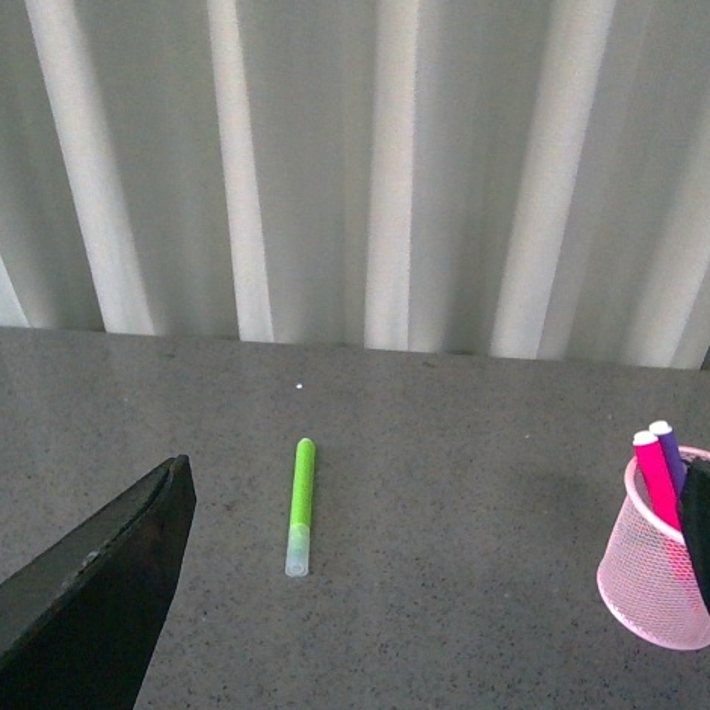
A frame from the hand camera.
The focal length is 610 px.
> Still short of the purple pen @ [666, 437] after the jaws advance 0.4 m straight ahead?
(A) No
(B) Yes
A
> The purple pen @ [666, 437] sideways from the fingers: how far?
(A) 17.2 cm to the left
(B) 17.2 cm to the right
B
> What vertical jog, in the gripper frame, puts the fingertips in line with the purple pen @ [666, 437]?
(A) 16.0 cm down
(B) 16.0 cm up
A
